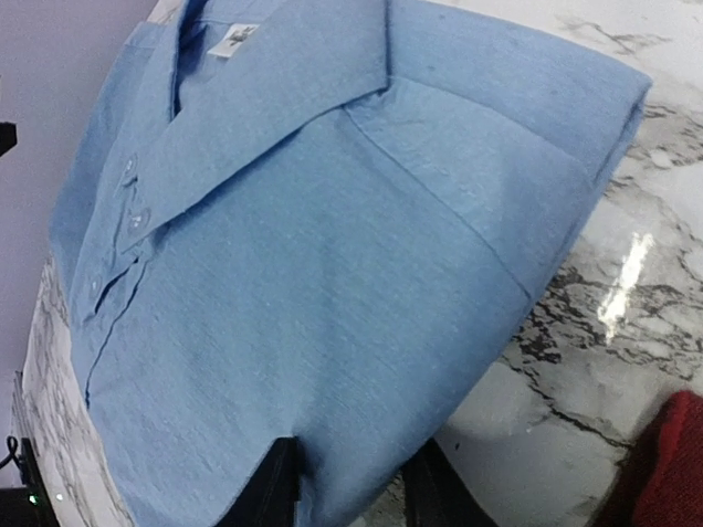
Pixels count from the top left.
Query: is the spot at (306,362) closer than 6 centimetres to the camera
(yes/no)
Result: No.
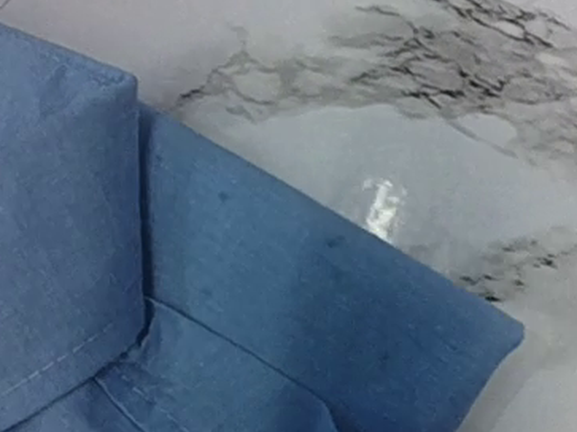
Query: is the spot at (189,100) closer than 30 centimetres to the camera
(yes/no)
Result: Yes.
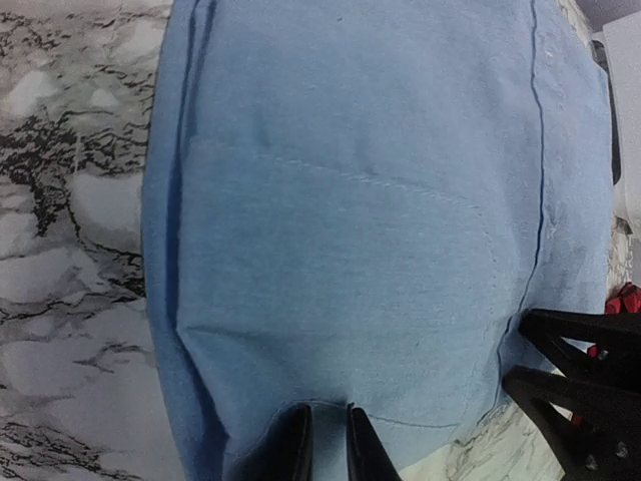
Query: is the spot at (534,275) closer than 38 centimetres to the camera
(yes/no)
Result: Yes.
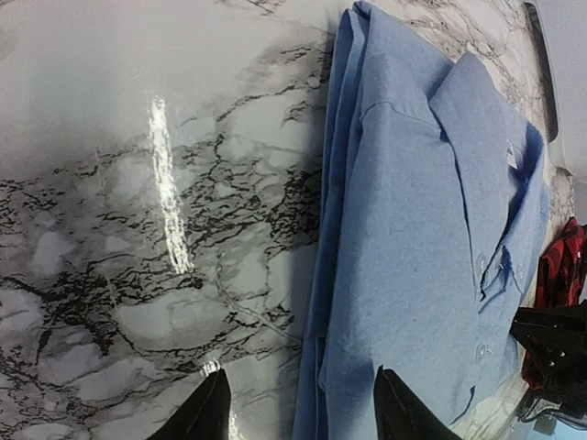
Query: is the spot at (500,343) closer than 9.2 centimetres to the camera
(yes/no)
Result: No.
